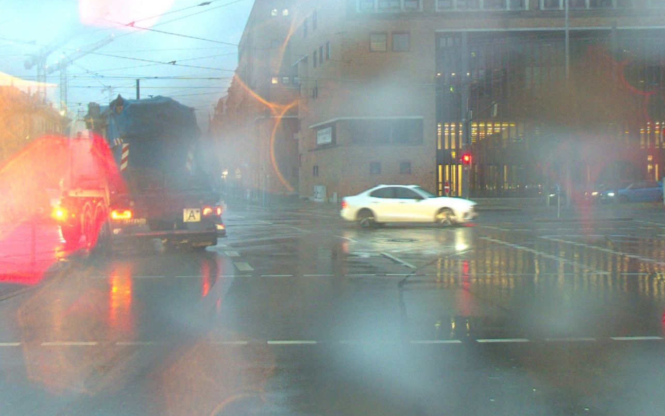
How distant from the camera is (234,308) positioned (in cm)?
1892

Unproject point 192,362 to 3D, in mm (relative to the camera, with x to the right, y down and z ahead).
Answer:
(-3184, 3349, 19160)

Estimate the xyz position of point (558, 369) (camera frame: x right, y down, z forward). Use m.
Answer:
(11.29, 7.69, 41.58)

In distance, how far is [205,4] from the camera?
2095 centimetres

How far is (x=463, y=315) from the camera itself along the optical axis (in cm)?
974

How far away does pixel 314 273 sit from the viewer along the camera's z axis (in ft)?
45.7

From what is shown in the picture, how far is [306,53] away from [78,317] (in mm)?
58982

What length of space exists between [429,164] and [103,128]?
4967 centimetres

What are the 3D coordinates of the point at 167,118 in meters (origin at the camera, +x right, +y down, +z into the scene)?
(-3.71, -1.92, 18.76)

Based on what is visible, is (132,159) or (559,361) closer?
(132,159)

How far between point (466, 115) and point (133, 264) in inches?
1678

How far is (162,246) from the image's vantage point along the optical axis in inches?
741

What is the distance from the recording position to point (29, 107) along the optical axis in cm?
1088

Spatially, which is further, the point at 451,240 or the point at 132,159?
the point at 451,240

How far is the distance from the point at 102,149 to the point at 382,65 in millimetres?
49725

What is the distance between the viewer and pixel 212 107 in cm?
1915

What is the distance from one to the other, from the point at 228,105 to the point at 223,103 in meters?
0.20

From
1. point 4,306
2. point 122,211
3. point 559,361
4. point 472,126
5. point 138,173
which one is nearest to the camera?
point 4,306

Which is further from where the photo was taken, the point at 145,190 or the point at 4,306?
the point at 145,190

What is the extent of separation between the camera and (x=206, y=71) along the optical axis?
18.9m

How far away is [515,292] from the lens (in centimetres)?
4236

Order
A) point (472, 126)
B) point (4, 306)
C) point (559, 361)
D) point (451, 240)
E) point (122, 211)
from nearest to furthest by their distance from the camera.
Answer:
1. point (4, 306)
2. point (122, 211)
3. point (451, 240)
4. point (559, 361)
5. point (472, 126)

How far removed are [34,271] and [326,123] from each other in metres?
58.5
